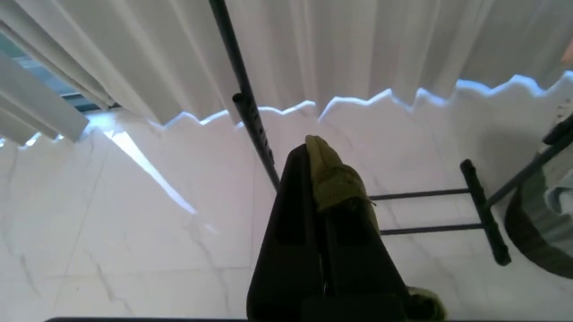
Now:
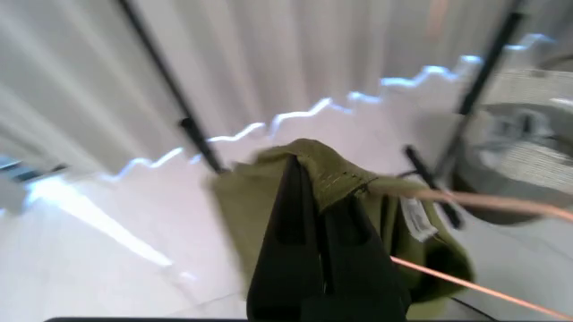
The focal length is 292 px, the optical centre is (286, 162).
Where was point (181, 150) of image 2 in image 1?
[228, 113]
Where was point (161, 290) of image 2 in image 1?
[185, 244]
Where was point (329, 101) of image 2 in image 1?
[389, 93]
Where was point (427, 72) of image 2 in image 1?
[512, 81]
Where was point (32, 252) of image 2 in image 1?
[81, 179]
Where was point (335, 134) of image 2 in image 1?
[389, 130]
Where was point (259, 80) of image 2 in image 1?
[322, 57]
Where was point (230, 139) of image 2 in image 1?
[279, 112]
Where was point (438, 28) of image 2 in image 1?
[544, 33]
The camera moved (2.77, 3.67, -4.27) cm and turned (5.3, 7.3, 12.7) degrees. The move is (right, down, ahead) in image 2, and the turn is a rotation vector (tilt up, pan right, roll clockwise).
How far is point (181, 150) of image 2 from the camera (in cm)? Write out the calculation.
Same point in image 1: (228, 113)
Lens distortion: small
Without the rotation = (228, 113) rotated by (-5.3, -7.3, -12.7) degrees = (182, 157)
Disparity in y = 157 − 150 = 7 px, too small to triangulate
Estimated depth ≈ 142.9 cm
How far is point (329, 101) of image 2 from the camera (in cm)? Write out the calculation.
Same point in image 1: (389, 93)
Lens distortion: small
Without the rotation = (389, 93) rotated by (-5.3, -7.3, -12.7) degrees = (334, 107)
Disparity in y = 107 − 101 = 6 px, too small to triangulate
Estimated depth ≈ 152.1 cm
